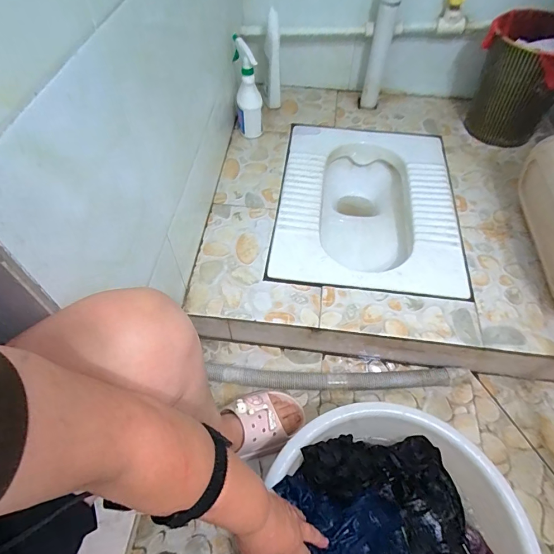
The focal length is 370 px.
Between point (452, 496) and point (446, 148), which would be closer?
point (452, 496)

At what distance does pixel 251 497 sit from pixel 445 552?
0.356 meters

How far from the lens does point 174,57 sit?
0.644 m

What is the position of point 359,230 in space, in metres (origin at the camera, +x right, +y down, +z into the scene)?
(0.217, -0.123, 0.985)

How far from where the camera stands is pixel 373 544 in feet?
1.595

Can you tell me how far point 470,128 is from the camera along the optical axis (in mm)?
1047

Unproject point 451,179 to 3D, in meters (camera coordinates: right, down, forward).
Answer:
(0.441, -0.246, 0.946)

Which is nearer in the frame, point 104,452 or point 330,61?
point 104,452

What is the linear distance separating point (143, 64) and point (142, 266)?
272 mm

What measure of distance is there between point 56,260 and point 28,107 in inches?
4.99

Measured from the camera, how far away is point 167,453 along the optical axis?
0.271 meters

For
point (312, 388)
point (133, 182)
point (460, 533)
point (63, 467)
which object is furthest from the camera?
point (312, 388)

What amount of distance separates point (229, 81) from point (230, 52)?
0.067 meters

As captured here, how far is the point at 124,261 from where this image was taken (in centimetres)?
45.9

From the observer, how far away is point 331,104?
1.121 meters

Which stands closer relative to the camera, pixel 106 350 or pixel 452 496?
pixel 106 350

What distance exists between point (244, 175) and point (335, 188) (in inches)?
12.20

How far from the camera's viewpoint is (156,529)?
60.6cm

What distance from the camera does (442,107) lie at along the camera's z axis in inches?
44.43

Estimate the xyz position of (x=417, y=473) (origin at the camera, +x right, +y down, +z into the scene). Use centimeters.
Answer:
(21.3, 29.9, 56.8)

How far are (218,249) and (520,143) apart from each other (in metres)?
0.880

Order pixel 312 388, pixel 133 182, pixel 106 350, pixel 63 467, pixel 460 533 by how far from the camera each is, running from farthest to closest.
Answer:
pixel 312 388
pixel 460 533
pixel 133 182
pixel 106 350
pixel 63 467

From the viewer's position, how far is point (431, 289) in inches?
29.62
